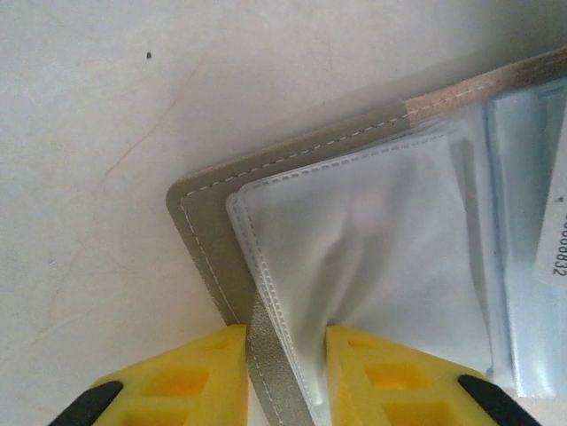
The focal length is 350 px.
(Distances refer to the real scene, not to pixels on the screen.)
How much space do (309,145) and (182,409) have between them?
58 mm

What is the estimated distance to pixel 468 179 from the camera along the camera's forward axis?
3.42 inches

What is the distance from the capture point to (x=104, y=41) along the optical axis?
0.230 ft

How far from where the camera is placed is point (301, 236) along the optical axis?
0.272 ft

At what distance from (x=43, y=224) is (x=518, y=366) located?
0.452 feet

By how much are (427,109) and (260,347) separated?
0.073m

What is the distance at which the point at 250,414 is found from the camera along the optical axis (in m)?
0.100

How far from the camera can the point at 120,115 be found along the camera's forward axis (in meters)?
0.074

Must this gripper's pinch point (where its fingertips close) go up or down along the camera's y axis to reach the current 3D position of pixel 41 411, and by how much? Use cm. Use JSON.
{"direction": "down", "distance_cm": 1.8}

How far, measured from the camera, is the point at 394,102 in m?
0.083

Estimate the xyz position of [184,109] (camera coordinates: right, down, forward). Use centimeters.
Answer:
(-2.2, -2.3, 7.6)

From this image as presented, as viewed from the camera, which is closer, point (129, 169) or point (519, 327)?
point (129, 169)

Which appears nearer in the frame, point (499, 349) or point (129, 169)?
point (129, 169)

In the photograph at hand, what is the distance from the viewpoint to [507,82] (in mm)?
85

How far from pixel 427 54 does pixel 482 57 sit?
15 mm

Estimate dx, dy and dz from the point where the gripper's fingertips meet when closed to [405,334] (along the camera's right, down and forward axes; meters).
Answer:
(0.032, -0.001, 0.002)

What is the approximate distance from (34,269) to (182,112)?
51 mm

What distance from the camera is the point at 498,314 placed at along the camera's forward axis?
9.9 centimetres

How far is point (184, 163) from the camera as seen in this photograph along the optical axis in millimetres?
80

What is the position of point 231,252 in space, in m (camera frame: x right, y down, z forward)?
(-0.013, 0.010, 0.084)

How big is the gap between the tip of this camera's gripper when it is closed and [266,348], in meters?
0.007

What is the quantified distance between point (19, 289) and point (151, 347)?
34mm

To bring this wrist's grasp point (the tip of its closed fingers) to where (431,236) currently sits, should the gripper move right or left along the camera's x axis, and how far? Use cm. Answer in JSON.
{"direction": "right", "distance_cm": 3.6}

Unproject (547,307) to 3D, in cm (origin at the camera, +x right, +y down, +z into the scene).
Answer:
(7.5, 2.7, 9.9)
